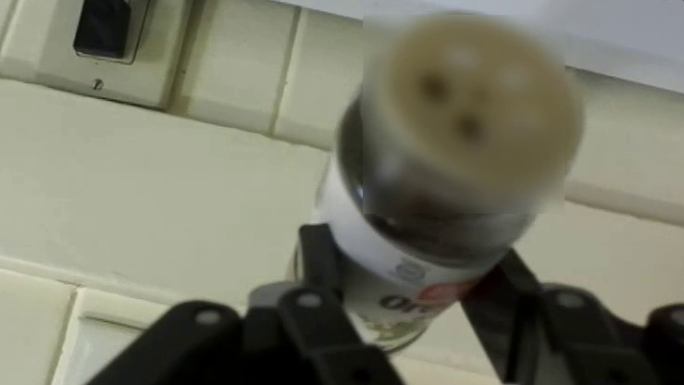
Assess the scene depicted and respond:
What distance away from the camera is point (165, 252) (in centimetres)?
32.9

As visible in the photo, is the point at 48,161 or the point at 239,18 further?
the point at 239,18

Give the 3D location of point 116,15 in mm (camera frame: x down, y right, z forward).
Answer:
(-96, -123, 359)

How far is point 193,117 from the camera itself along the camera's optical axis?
0.369 metres

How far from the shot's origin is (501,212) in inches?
4.92

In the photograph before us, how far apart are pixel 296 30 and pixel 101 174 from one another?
0.457 ft

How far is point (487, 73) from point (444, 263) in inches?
1.49

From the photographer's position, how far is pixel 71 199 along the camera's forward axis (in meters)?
0.327

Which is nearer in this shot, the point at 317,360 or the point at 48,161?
the point at 317,360

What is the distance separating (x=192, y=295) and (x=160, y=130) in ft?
0.289

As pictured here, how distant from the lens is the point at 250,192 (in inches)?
13.61

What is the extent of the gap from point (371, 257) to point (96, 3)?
27.9 centimetres

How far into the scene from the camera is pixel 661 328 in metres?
0.123

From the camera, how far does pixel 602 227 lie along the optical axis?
0.376 meters

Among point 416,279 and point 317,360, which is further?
point 416,279

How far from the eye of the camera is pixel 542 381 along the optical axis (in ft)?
0.390

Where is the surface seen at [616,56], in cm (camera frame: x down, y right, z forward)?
(-7.1, 14.2, 37.2)
